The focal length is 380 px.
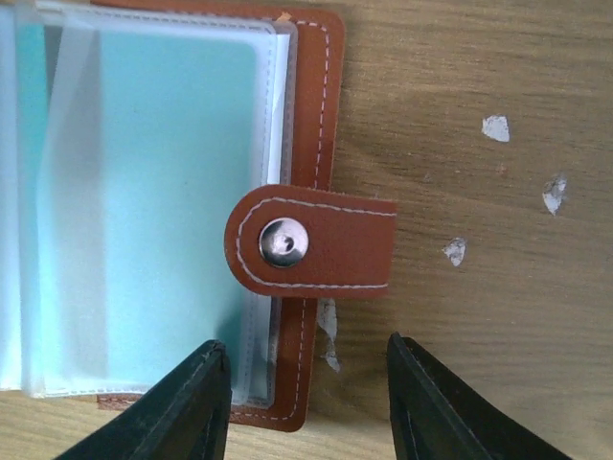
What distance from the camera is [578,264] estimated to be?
93mm

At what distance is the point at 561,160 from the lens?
0.295ft

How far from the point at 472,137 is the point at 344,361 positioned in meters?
0.066

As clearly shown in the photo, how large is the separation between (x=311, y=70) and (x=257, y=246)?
0.148 feet

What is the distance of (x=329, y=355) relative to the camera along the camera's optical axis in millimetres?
100

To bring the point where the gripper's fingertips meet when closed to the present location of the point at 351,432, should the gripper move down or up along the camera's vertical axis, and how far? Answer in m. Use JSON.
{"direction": "down", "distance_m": 0.022}

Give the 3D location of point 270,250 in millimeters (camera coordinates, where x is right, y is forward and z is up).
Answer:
(-7, 69, -3)

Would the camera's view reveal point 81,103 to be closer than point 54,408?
Yes

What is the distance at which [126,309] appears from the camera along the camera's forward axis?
93 mm

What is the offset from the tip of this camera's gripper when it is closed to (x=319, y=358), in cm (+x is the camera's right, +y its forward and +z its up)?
(0.3, 0.4, -0.1)

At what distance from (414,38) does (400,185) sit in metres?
0.035

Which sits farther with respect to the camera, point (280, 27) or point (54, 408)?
point (54, 408)

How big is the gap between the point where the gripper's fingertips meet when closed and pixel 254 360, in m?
0.014

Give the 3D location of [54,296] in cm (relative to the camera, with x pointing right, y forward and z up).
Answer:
(-6.3, 9.2, -1.6)

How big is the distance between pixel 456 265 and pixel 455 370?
0.093 ft

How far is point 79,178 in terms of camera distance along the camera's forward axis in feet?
0.288

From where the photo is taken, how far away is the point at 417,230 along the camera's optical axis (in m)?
0.094

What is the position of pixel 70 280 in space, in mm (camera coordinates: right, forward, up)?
(-59, 92, -12)

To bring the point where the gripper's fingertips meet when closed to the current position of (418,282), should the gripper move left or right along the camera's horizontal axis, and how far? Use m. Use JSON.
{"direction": "right", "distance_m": 0.028}

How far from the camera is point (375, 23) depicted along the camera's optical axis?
88 mm

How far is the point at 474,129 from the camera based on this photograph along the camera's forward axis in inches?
3.54

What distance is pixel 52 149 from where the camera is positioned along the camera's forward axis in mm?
87

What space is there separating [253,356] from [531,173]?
0.082 m

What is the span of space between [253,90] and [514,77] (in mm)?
62
